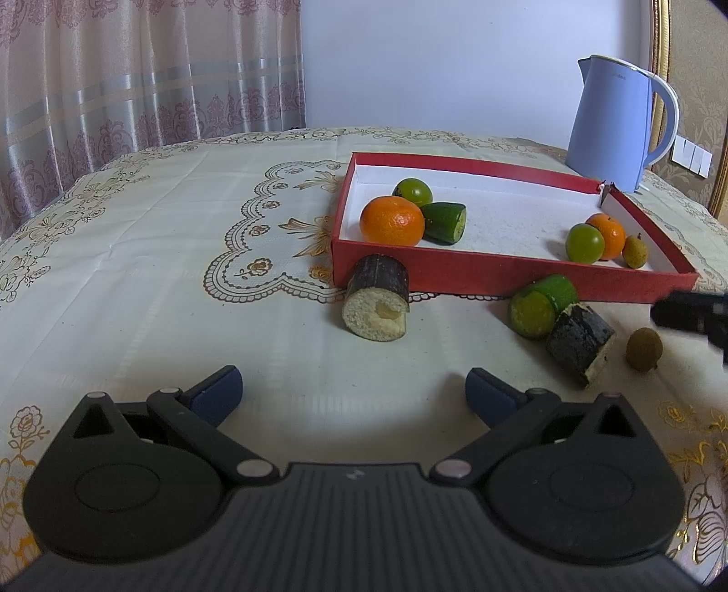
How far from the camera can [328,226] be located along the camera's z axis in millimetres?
268

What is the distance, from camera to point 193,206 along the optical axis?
0.305 meters

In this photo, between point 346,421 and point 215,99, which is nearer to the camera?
point 346,421

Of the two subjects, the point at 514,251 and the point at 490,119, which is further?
the point at 490,119

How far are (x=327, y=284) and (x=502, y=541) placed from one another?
0.179 metres

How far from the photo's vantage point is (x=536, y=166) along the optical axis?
18.05 inches

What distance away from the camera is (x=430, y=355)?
0.164 metres

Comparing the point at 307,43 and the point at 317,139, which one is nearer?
the point at 317,139

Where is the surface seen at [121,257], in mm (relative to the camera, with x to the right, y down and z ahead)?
(-194, -25, 232)

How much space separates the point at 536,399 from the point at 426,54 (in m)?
1.152

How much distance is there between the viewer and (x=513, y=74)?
838 mm

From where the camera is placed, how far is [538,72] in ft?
2.621

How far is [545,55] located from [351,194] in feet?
3.244

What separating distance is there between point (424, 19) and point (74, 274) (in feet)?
3.747

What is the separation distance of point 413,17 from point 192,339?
3.787 feet

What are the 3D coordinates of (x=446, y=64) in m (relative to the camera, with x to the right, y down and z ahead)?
(0.290, -0.721, 0.896)

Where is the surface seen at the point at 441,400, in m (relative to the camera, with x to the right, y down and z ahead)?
(0.038, 0.050, 0.143)

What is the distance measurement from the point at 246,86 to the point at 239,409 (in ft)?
3.720

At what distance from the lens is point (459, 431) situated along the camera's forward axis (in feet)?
0.424

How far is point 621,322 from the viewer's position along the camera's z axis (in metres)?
0.180

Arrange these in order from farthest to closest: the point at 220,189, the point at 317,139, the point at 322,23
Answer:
1. the point at 322,23
2. the point at 317,139
3. the point at 220,189

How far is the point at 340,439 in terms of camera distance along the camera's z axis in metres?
0.127

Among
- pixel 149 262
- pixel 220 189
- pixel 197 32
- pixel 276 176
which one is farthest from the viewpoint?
pixel 197 32
